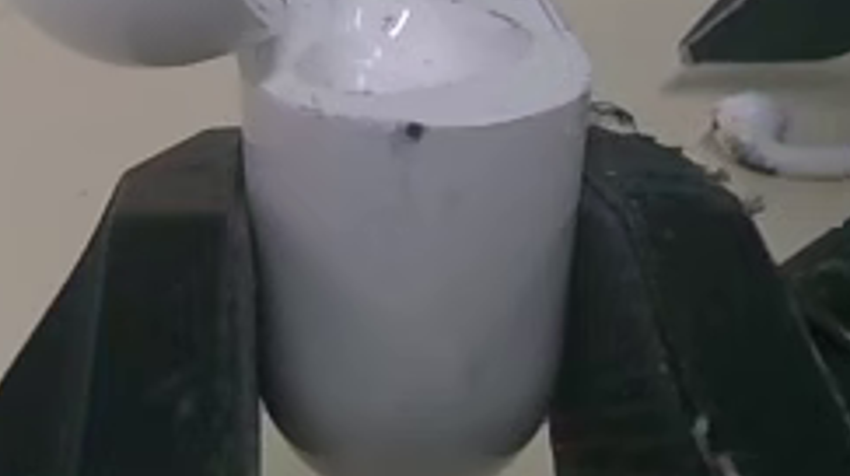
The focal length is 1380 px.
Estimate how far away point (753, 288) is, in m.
0.071
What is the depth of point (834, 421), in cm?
6.5
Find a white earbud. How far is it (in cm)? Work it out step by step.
Position in the image: (753, 120)
Opposite edges: (719, 109), (841, 178)
Size in pixels = √((841 − 719)² + (178 − 109)²) = 140 px
True size ≈ 2.5 cm
Depth = focal length × true size ÷ size in pixels = 1380 × 2.5 ÷ 140 = 24.6 cm
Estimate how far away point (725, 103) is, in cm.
26.4
